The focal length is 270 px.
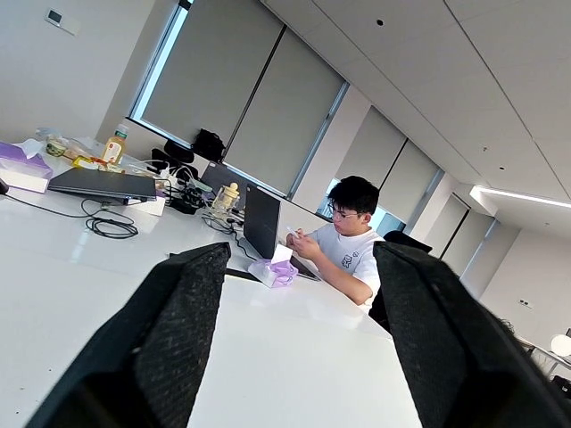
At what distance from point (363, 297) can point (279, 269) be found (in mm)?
460

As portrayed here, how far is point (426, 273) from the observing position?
6.9cm

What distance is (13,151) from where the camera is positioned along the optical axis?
0.539m

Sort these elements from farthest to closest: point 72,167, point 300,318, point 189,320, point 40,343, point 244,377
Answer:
1. point 72,167
2. point 300,318
3. point 244,377
4. point 40,343
5. point 189,320

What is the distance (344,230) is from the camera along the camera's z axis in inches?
48.09

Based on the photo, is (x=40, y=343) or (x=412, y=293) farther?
(x=40, y=343)

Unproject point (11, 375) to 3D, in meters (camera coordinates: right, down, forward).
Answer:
(-0.235, 0.120, 0.218)

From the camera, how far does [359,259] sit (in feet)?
3.879

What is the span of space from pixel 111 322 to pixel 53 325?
0.329 m

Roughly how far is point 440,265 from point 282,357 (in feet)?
1.403

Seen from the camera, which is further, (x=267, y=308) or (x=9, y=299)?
(x=267, y=308)

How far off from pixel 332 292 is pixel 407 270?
0.981m

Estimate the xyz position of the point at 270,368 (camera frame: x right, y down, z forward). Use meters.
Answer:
(-0.036, 0.206, 0.404)

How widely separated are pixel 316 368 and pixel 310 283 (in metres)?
0.518

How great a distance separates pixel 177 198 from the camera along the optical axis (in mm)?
1169

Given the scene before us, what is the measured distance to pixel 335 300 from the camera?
93.7 cm

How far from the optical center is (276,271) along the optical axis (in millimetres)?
737

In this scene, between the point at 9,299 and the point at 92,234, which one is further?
the point at 92,234

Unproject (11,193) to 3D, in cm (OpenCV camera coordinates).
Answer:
(-53.7, -7.0, 50.6)

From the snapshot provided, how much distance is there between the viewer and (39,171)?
0.559 metres

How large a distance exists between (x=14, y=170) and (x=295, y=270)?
664 millimetres

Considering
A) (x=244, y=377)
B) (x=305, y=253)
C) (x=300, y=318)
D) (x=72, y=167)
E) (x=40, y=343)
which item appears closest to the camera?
(x=40, y=343)

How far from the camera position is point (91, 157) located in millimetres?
950
